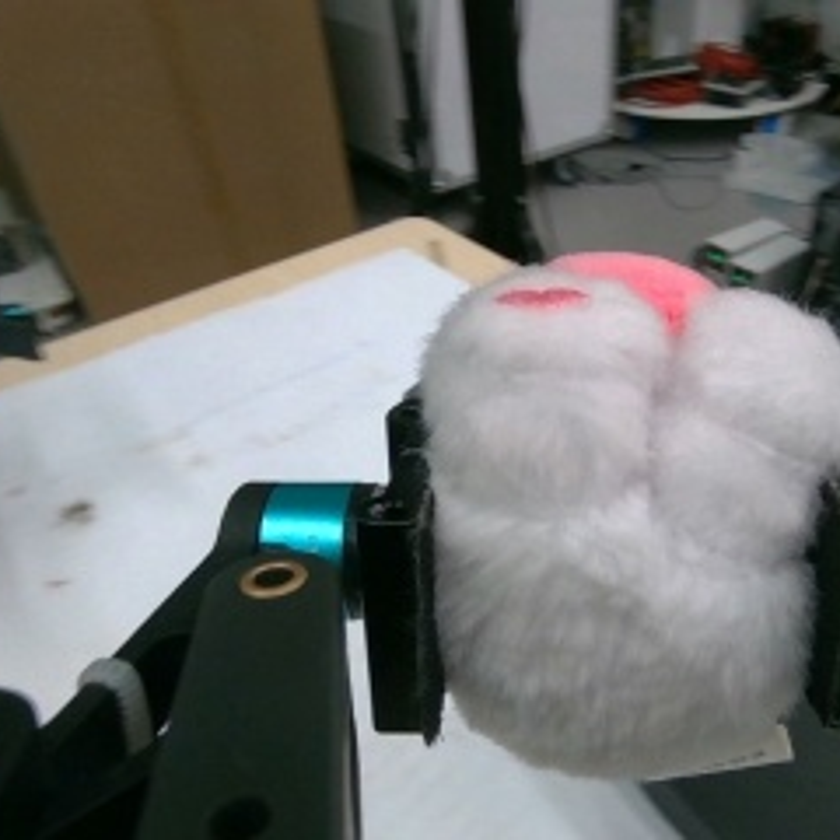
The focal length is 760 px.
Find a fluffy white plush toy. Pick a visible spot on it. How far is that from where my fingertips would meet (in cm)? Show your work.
Where the fingertips would meet: at (582, 463), depth ≈ 11.2 cm
Fluffy white plush toy: at (642, 397), depth ≈ 8.6 cm
Forward = object depth - fingertip depth = 8.6 - 11.2 = -2.6 cm
Right of the fingertips ≈ 0.5 cm
Down from the fingertips ≈ -0.9 cm
Straight-line distance = √(forward² + right² + down²) = √((-2.6)² + 0.5² + (-0.9)²) = 2.8 cm
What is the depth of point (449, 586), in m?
0.085
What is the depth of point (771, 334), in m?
0.090
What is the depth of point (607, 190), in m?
2.518
